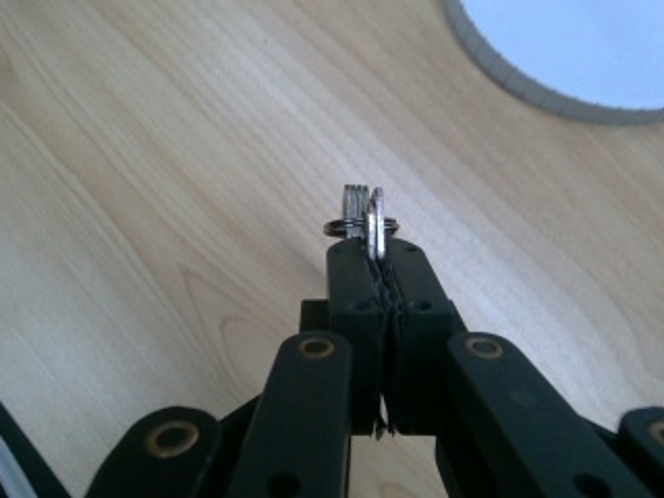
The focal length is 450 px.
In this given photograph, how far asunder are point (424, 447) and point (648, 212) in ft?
0.490

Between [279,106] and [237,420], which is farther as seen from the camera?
[279,106]

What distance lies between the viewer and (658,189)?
0.210 meters

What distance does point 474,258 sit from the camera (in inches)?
8.15

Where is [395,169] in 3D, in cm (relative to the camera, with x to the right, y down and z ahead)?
(3.0, -3.8, 21.5)

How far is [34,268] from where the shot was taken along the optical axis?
212mm

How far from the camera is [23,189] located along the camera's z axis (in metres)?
0.218

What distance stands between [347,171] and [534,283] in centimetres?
10.0

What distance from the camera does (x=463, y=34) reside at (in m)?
0.220

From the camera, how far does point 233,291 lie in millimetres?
208

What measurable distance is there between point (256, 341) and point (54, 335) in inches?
3.67

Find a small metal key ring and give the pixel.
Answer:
[362,220]

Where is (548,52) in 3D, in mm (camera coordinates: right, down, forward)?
(101, -91, 208)

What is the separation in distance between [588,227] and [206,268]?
0.178m

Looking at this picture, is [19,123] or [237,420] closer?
[237,420]

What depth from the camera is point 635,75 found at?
0.206 metres

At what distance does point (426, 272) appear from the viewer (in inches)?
3.61
